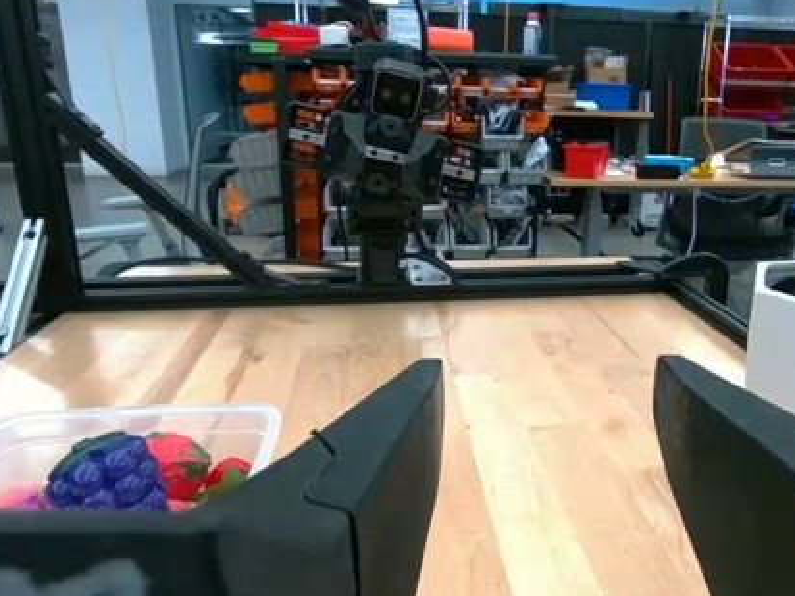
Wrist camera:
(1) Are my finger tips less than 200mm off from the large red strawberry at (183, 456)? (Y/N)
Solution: N
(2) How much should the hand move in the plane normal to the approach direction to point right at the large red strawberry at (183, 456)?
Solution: left 178mm, down 158mm
